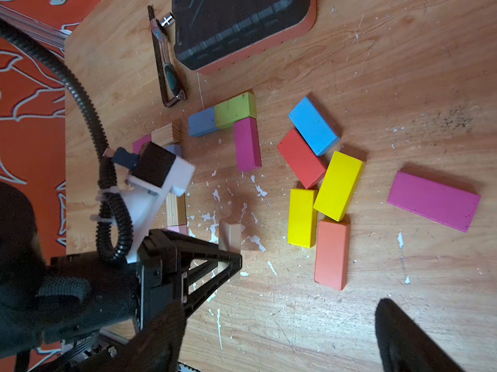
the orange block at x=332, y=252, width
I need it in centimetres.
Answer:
~3.2 cm
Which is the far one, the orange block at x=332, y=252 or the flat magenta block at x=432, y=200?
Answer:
the orange block
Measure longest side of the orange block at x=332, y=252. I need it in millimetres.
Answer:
~62 mm
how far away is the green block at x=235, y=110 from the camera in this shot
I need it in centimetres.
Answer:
~31.3 cm
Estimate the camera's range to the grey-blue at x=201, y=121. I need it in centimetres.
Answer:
~34.7 cm
